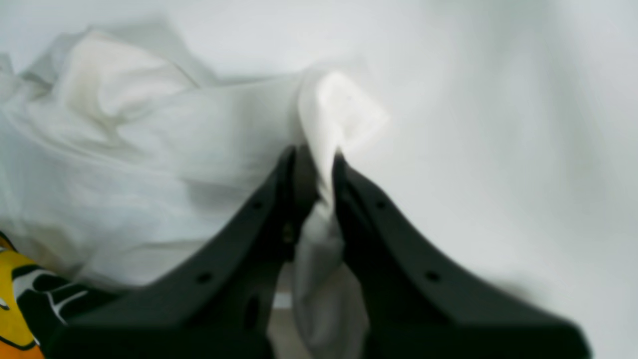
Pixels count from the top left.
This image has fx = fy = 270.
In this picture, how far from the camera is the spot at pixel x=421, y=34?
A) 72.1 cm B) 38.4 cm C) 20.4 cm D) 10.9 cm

D

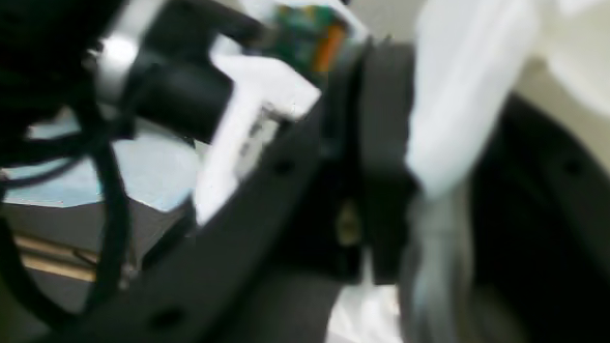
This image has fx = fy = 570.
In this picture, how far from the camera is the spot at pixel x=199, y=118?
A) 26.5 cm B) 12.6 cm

A

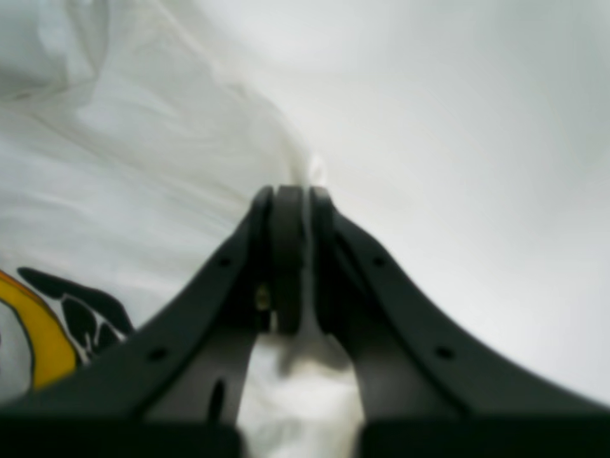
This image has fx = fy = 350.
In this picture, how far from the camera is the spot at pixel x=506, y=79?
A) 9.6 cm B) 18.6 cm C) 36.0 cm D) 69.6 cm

B

